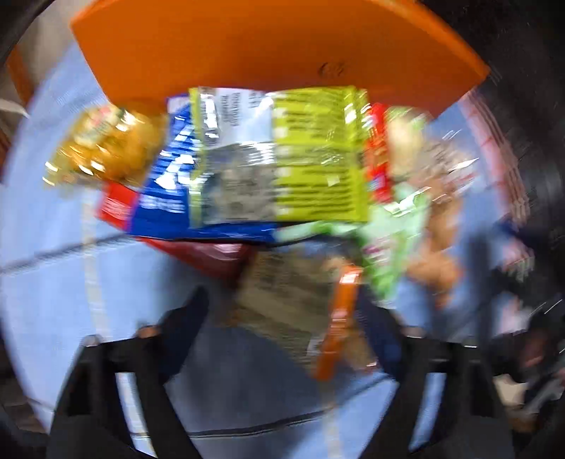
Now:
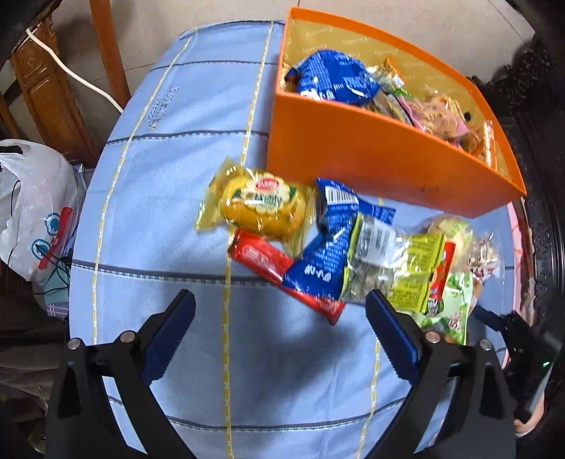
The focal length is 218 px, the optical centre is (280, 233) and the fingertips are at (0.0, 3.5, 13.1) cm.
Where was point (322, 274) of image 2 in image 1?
[167, 204]
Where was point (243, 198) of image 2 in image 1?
[76, 139]
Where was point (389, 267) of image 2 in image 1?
[254, 143]
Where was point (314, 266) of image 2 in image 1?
[151, 194]
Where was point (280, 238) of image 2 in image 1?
[131, 176]
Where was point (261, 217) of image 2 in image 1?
[95, 153]
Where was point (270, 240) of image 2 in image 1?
[126, 184]
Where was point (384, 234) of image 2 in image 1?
[232, 97]
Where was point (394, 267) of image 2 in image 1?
[266, 141]
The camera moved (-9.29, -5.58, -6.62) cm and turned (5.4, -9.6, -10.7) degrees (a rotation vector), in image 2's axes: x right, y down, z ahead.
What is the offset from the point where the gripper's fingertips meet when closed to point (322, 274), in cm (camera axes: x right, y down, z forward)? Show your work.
Match in image 1: (167, 204)
Lens distortion: too large to triangulate
Depth by eye ≈ 17.8 cm
Right of the camera ≈ 3.6 cm
Down from the camera ≈ 3.5 cm
Offset = (right, down, depth) − fingertips = (3.6, 3.5, 17.8) − (0.0, 3.5, 13.1) = (3.6, 0.0, 4.7) cm
Between the fingers? no
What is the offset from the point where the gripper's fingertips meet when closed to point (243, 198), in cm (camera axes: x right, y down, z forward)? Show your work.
Match in image 1: (76, 139)
Lens distortion: too large to triangulate
Depth by eye ≈ 17.2 cm
Right of the camera = (x − centre x) × depth / focal length = (243 − 280) × 17.2 / 218 = -2.9 cm
Down from the camera = (y − centre y) × depth / focal length = (198 − 233) × 17.2 / 218 = -2.8 cm
Offset = (right, down, depth) − fingertips = (-2.9, -2.8, 17.2) − (0.0, 3.5, 13.1) = (-2.9, -6.3, 4.1) cm
Between the fingers? no
